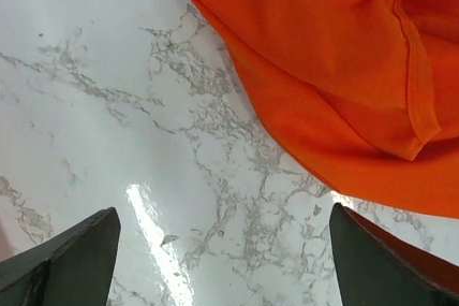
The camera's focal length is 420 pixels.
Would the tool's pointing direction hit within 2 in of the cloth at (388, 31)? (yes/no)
No.
